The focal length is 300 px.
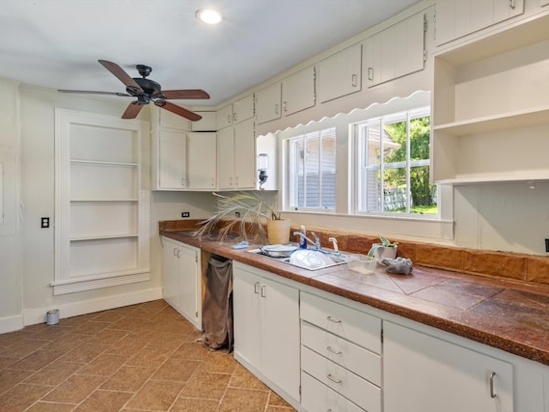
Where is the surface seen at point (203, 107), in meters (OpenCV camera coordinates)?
(-0.91, -1.25, 3.74)

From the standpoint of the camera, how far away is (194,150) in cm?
372

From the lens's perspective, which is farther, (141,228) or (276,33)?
(141,228)

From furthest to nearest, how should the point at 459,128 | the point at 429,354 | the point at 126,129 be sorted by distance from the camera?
the point at 126,129
the point at 459,128
the point at 429,354

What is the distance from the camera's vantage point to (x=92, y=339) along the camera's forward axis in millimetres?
2795

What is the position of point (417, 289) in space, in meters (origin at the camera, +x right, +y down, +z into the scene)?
(0.69, 0.40, 1.45)

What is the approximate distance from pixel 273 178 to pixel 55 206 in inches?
95.6

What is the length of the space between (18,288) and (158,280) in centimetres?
143

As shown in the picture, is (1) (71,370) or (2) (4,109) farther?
(2) (4,109)

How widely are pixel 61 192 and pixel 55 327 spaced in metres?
1.44

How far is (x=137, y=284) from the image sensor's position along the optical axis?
374 cm

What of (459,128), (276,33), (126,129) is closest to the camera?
(459,128)

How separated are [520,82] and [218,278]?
7.89 feet

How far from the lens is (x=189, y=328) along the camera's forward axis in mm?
3010

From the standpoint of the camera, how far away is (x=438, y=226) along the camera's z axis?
1.92 m

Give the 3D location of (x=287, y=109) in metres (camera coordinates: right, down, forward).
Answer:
(0.11, -0.88, 2.71)

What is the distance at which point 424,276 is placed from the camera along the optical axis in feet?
5.54

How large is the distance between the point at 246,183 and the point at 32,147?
7.55 feet

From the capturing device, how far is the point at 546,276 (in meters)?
1.47

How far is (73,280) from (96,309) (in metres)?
0.43

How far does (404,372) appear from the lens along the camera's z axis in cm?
127

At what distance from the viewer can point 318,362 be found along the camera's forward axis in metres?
1.66

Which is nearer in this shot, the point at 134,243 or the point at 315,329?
the point at 315,329
